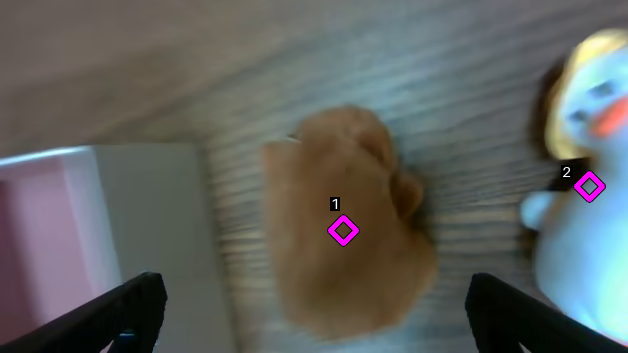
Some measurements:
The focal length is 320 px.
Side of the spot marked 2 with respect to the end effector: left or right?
Right
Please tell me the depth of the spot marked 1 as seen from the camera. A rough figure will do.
12 cm
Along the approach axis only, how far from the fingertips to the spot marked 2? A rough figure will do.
5 cm
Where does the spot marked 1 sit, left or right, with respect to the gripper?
Right
